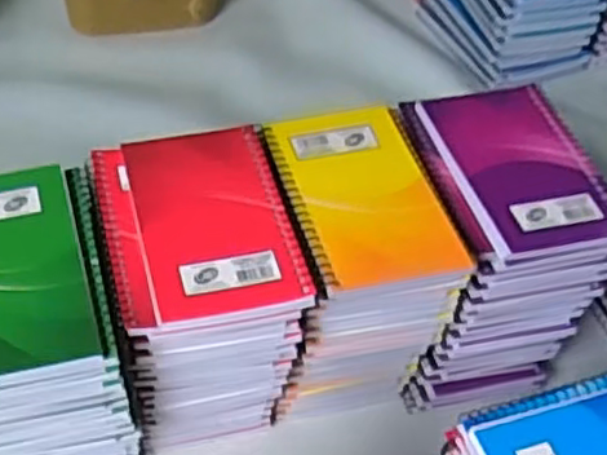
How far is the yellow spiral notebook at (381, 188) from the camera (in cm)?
47.6
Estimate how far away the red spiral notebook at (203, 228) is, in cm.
45.2
